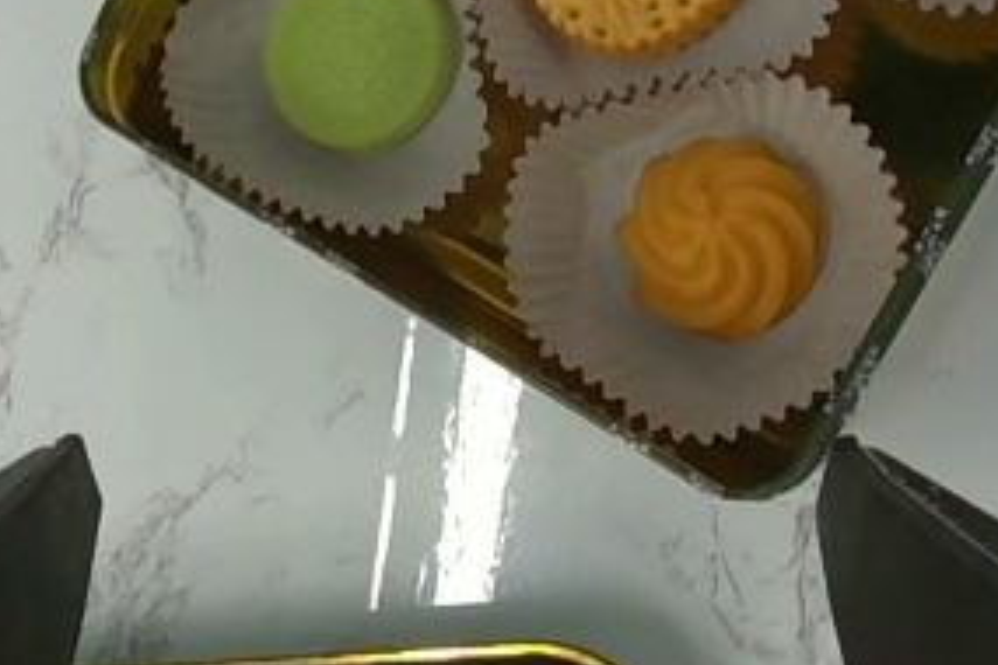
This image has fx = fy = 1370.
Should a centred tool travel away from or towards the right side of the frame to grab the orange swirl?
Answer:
Towards.
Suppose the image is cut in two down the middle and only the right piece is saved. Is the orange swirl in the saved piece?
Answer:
Yes.
